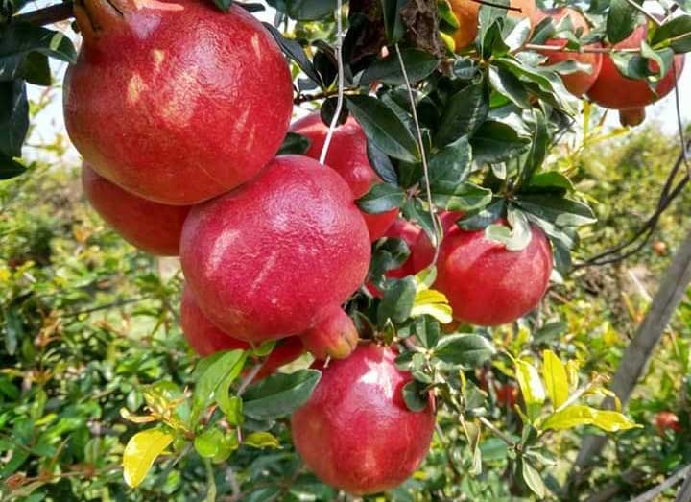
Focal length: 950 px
the ripe pomegranate at x=276, y=250 width (real) (cm): 8.4
the ripe pomegranate at x=276, y=250 distance from lens (cm): 42.1
measured depth of the yellow leaf at x=588, y=419 (cm): 50.8
the yellow leaf at x=588, y=419 maximum length (cm): 4.9
